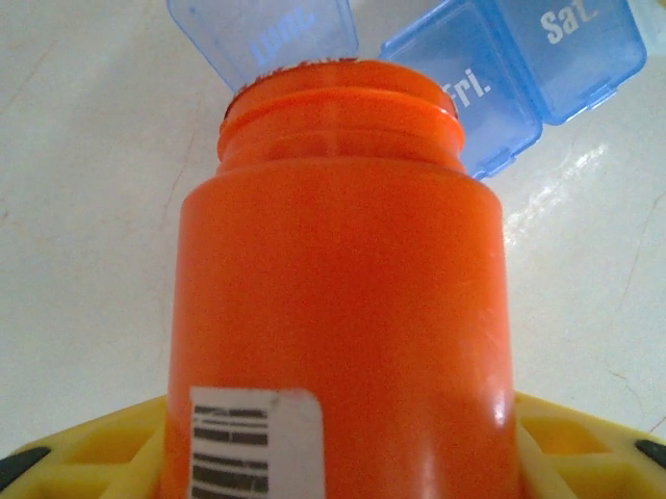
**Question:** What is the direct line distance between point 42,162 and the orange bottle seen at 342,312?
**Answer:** 10.8 cm

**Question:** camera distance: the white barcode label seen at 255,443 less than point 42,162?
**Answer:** yes

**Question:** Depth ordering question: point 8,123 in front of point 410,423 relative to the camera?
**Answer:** no

